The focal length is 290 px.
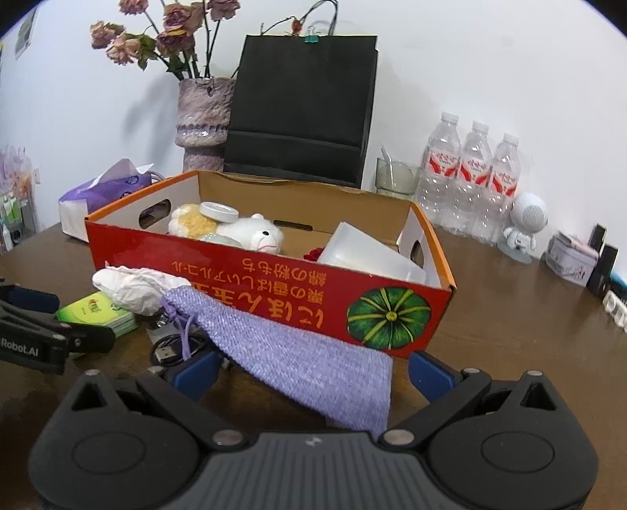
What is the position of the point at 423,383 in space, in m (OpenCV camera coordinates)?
(0.047, 0.043, 0.114)

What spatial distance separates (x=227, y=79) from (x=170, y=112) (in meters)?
0.258

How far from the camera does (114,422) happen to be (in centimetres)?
5.1

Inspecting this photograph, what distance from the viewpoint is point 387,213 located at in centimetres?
37.9

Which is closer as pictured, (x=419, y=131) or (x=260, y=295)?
(x=260, y=295)

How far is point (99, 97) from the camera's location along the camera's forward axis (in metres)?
0.615

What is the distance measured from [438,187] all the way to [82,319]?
1.784 feet

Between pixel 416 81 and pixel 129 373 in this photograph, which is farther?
pixel 416 81

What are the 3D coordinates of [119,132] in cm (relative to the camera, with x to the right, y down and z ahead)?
(-60.4, -46.5, 66.3)

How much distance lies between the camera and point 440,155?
0.442 metres

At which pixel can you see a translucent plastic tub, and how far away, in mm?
[372,255], 219 mm

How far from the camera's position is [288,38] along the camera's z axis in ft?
1.233

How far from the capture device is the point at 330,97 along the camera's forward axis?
0.402 metres

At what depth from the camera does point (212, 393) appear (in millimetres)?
170

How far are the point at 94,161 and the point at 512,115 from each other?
1209 mm

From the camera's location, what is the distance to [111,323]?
0.182 m

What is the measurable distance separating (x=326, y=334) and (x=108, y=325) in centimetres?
16.9

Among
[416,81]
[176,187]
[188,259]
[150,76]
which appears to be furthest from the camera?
[150,76]

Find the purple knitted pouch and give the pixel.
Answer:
[310,367]
